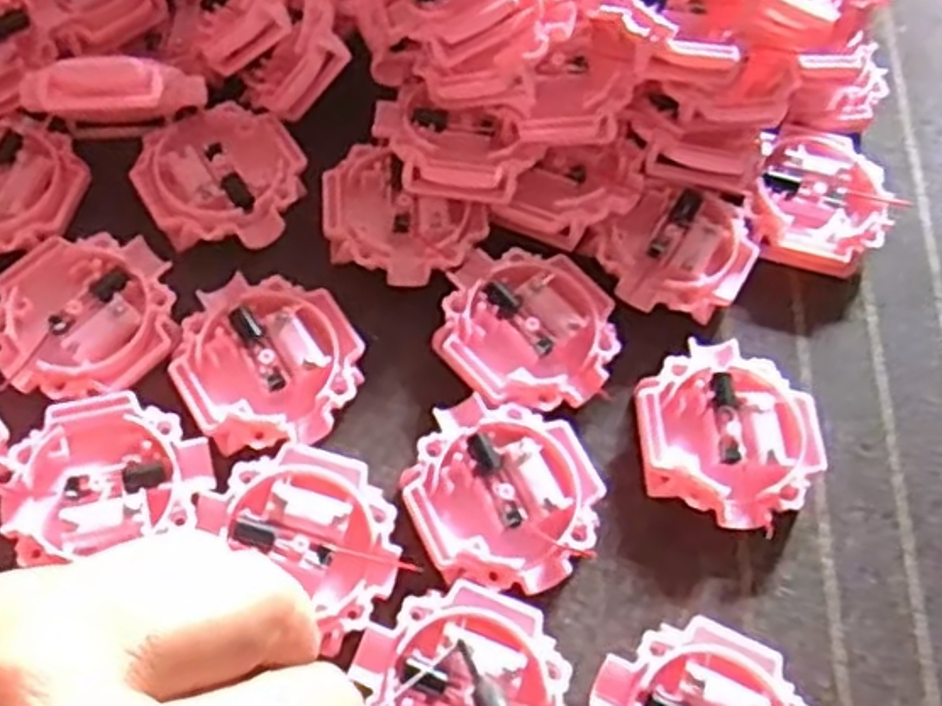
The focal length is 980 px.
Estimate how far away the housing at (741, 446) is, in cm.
29.2
